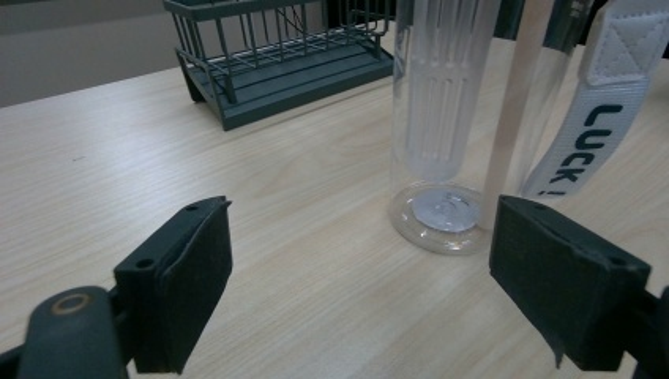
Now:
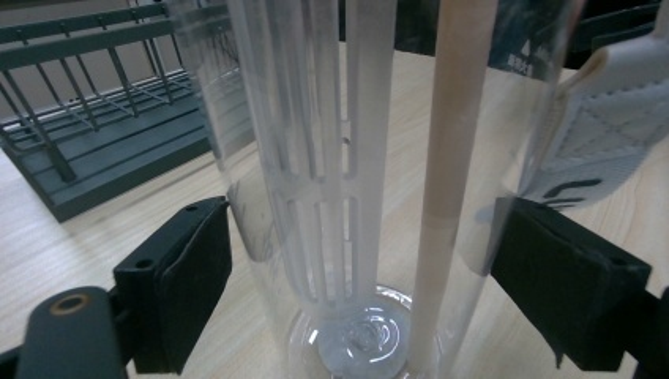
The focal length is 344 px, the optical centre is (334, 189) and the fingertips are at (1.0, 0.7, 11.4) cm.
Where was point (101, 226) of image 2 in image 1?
[255, 135]
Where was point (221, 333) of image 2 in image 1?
[348, 197]
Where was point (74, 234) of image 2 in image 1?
[235, 139]
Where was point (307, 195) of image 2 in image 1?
[439, 74]
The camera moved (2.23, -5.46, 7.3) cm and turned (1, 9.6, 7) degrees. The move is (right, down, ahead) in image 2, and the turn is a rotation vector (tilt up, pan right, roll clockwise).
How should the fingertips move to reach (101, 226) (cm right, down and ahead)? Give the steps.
Match in image 1: (255, 135)
Lens distortion: small
Corrected for the turn = (255, 135) rotated by (-1, -9.6, -7) degrees = (186, 152)
Disparity in x = 186 − 101 = 85 px
Pixels from centre = 186 − 334 = -148 px
Depth = (focal length × move right − pixels from centre × move ahead) / disparity = (344 × 2.23 − (-148) × 7.3) / 85 = (767.12 − (-1080.4)) / 85 = 1847.52 / 85 = 21.7 cm
Right of the camera = (x − centre x) × depth / focal length = (101 − 334) × 21.7 / 344 = -14.7 cm
Down from the camera = (y − centre y) × depth / focal length = (226 − 189) × 21.7 / 344 = 2.3 cm
From the fingertips = (right, down, depth) − fingertips = (-14.7, 2.3, 21.7) − (1.0, 0.7, 11.4) = (-15.7, 1.6, 10.3) cm
Between the fingers? no
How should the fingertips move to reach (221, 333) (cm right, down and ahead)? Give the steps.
Match in image 1: (348, 197)
Lens distortion: small
Corrected for the turn = (348, 197) rotated by (-1, -9.6, -7) degrees = (292, 205)
Disparity in y = 205 − 333 = -128 px
Pixels from centre = 205 − 189 = 16 px
Depth = (focal length × move down − pixels from centre × move ahead) / disparity = (344 × (-5.46) − 16 × 7.3) / (-128) = (-1878.24 − 116.8) / (-128) = -1995.04 / (-128) = 15.6 cm
Right of the camera = (x − centre x) × depth / focal length = (221 − 334) × 15.6 / 344 = -5.1 cm
Down from the camera = (y − centre y) × depth / focal length = (333 − 189) × 15.6 / 344 = 6.5 cm
From the fingertips = (right, down, depth) − fingertips = (-5.1, 6.5, 15.6) − (1.0, 0.7, 11.4) = (-6.1, 5.8, 4.2) cm
Between the fingers? no
